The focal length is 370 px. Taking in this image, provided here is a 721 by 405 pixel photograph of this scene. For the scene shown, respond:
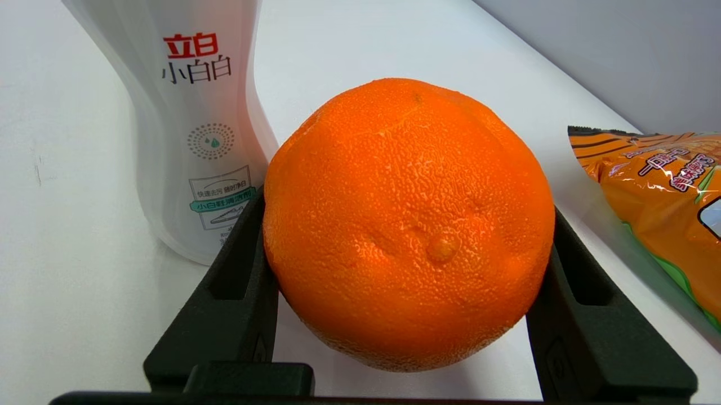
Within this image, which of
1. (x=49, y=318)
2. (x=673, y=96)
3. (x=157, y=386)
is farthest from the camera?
(x=673, y=96)

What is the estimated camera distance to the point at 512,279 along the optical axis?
0.077 meters

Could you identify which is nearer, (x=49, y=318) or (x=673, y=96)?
(x=49, y=318)

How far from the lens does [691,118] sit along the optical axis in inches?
9.74

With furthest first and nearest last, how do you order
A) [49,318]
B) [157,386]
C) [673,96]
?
1. [673,96]
2. [49,318]
3. [157,386]

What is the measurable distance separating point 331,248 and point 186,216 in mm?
73

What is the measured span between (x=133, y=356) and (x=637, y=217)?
0.808 feet

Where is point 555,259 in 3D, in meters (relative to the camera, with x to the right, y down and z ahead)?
(0.057, 0.011, 0.089)

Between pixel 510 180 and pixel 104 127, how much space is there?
20.9 centimetres

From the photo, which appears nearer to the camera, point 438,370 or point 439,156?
point 439,156

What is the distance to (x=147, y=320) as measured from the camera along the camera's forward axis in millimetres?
143

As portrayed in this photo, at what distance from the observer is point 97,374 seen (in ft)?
0.422

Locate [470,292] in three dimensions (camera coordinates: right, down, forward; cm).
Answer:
(2.9, 1.6, 7.4)

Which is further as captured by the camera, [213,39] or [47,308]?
[47,308]

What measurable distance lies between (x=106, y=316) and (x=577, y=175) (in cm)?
27.6

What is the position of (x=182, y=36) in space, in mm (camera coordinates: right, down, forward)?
(-34, -41, 81)

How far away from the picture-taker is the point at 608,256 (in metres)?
0.195

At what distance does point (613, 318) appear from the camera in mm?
76

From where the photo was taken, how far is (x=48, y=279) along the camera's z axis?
0.146m

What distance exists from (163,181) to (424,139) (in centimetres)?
8.7

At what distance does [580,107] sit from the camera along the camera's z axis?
0.917ft

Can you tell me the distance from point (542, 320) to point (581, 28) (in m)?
0.307

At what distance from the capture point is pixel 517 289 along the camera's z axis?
7.8cm
